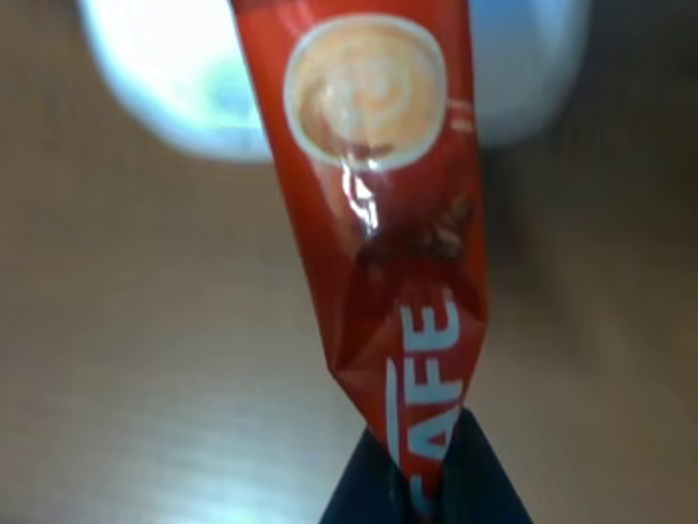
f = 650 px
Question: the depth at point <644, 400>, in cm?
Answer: Looks like 17 cm.

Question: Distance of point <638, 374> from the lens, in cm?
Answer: 17 cm from the camera.

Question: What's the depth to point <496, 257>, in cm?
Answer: Point <496, 257> sits about 17 cm away.

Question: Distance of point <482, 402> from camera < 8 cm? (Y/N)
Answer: N

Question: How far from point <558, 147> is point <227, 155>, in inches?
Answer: ~4 in

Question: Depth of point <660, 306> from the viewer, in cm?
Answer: About 17 cm.

